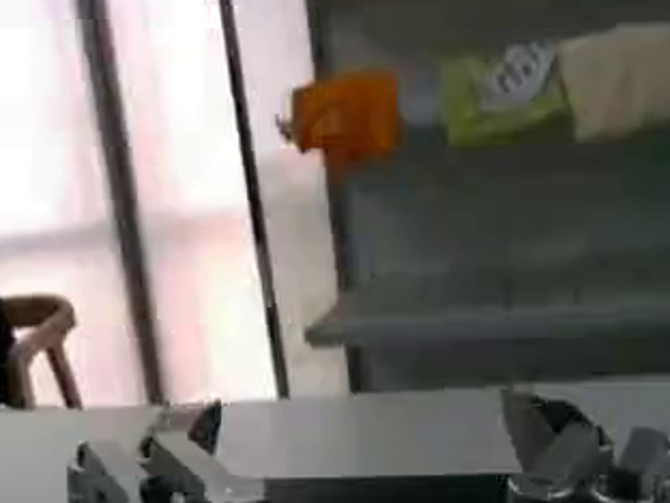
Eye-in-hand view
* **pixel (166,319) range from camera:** 6.8 ft
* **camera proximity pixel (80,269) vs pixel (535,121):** pixel (535,121)
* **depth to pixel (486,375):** 5.1 ft
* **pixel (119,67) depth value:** 6.5 ft
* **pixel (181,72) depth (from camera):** 6.3 ft
